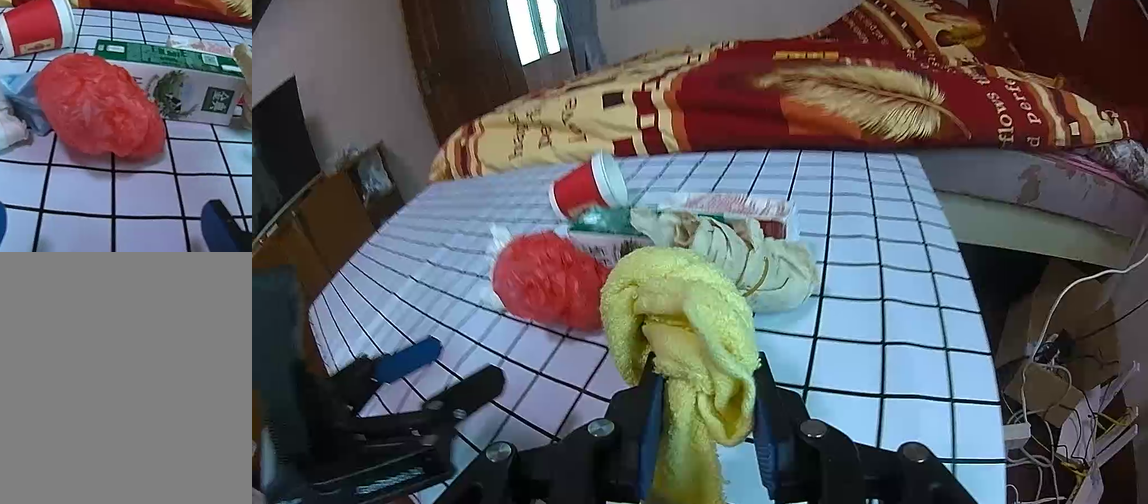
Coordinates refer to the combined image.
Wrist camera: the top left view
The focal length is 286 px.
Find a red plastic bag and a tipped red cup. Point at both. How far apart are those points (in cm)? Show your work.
Red plastic bag: pixel (99, 112), depth ≈ 16.5 cm
Tipped red cup: pixel (36, 30), depth ≈ 29.5 cm
Difference across the image ≈ 12.0 cm
Depth difference = 29.5 − 16.5 = 13.0 cm
Total distance = √(difference across the image² + depth difference²) = √(12.0² + 13.0²) = 17.7 cm
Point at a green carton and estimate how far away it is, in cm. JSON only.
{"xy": [184, 84], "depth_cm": 22.4}
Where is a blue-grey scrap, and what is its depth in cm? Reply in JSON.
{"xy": [24, 93], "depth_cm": 20.2}
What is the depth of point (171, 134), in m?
0.237
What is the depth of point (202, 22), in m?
0.467
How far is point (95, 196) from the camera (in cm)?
18.5
